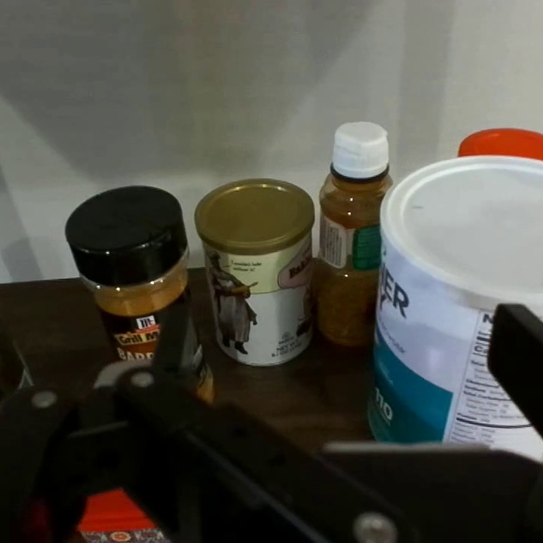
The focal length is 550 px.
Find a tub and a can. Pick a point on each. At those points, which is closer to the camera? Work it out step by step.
Tub: pixel (423, 331), depth ≈ 23.0 cm
Can: pixel (257, 279), depth ≈ 31.3 cm
Compare the depths: 23.0 < 31.3
Answer: tub
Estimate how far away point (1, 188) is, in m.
0.525
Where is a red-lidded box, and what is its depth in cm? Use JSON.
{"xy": [118, 513], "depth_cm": 21.0}
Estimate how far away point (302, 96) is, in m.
0.476
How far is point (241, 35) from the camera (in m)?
0.442
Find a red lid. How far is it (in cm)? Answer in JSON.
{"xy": [513, 143], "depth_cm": 29.4}
